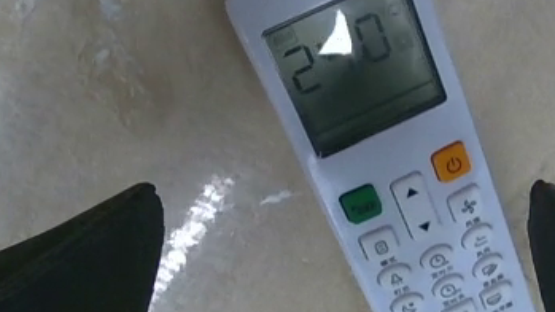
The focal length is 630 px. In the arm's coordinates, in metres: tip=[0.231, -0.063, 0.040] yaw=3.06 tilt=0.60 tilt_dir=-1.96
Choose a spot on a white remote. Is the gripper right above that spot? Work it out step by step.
White remote: at (379, 145)
Going straight down, the gripper lands at: (335, 176)
Error right in the image ≈ 0.011 m
Error up in the image ≈ 0.008 m
Image right, in the arm's axes = (cos(yaw), sin(yaw)) = (cos(3.06), sin(3.06)) = (-0.997, 0.082)
Image up, in the arm's axes = (-sin(yaw), cos(yaw)) = (-0.082, -0.997)
Move = error right × image right + error up × image up = 0.011 × (-0.997, 0.082) + 0.008 × (-0.082, -0.997) = (-0.012, -0.007) m
New position = tip + move = (0.231, -0.063) + (-0.012, -0.007) = (0.219, -0.070) m
Length of the move = √((-0.012)² + (-0.007)²) = 0.014 m
Lined up (within 0.02 m)? 0.014 < 0.02, so yes
